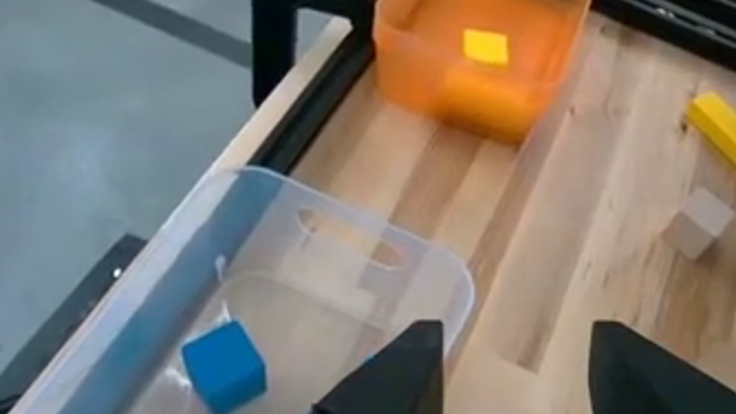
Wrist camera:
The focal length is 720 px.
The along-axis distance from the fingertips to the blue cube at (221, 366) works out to 192 mm.
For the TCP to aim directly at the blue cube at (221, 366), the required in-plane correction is 122 mm left and 115 mm down.
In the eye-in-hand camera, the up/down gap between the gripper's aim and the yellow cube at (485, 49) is 6 mm up.
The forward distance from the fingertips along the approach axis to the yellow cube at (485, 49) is 413 mm.
